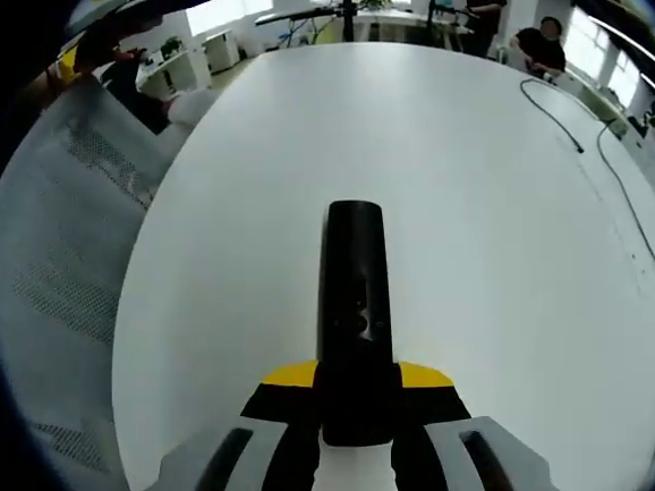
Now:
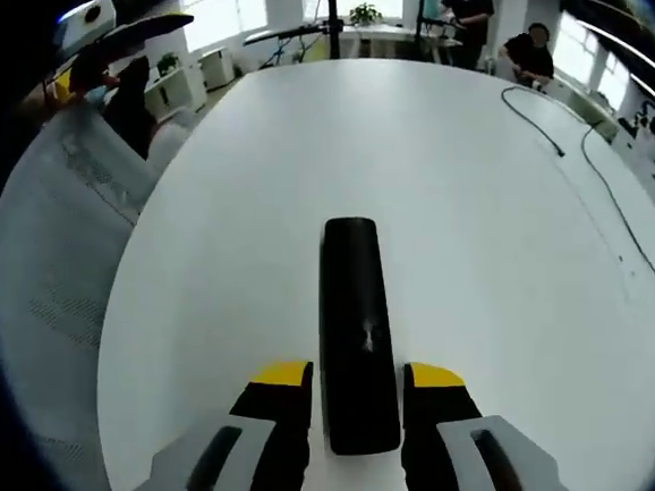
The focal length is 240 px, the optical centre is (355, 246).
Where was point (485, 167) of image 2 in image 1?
[505, 158]
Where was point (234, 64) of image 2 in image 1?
[238, 46]
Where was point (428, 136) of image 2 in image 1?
[449, 124]
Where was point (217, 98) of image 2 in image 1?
[226, 79]
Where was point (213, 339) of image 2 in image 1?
[235, 331]
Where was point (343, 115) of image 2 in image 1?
[362, 98]
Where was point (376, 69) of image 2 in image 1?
[387, 53]
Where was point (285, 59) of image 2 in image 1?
[294, 41]
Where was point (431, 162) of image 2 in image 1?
[453, 151]
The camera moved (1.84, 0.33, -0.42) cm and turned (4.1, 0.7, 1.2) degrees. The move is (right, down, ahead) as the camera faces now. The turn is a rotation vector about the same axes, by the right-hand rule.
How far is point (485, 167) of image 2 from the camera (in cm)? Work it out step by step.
Match in image 1: (505, 158)
Lens distortion: too large to triangulate
Depth ~ 24.1 cm
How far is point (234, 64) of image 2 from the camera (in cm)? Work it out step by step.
Match in image 1: (238, 46)
Lens distortion: too large to triangulate
Depth ~ 289.1 cm
